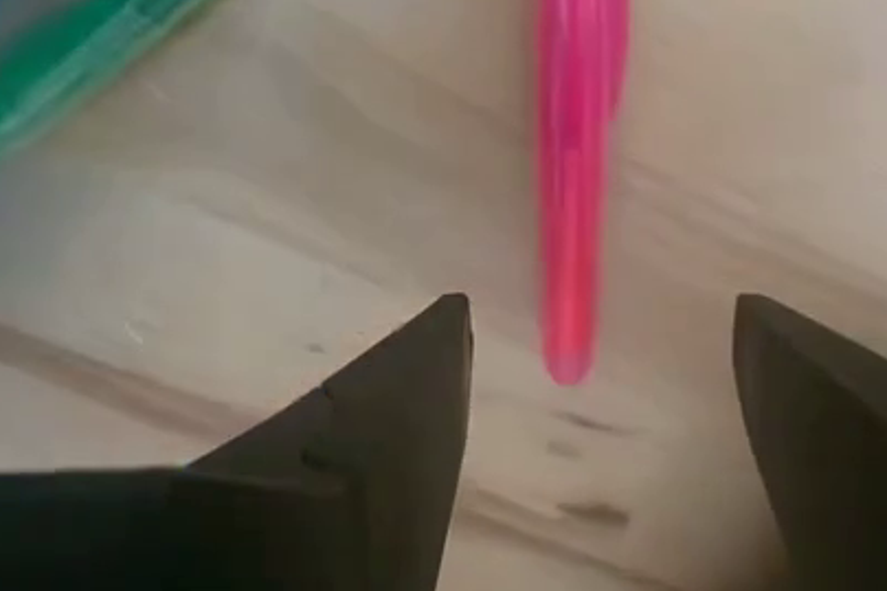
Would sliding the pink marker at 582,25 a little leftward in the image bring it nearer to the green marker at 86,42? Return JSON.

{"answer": "yes"}

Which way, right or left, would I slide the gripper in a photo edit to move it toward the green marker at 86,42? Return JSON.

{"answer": "left"}

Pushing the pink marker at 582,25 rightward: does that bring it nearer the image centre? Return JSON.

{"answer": "no"}

